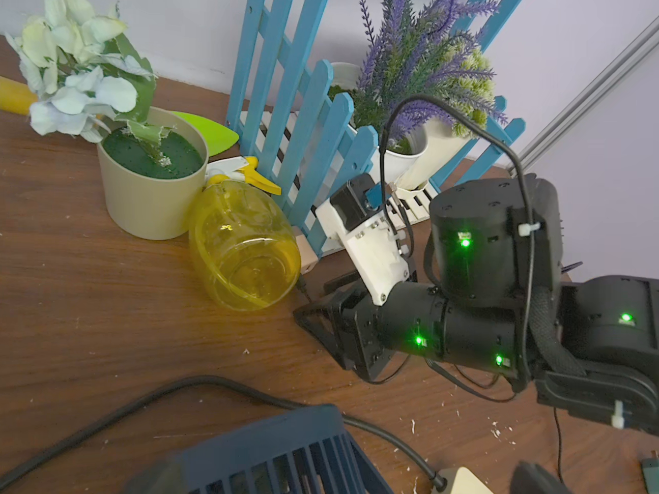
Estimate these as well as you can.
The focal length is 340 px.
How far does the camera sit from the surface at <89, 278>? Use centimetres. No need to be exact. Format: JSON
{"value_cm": 30}
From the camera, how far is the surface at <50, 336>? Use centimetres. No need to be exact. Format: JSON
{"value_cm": 27}
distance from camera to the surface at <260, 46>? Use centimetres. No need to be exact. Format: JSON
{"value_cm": 47}
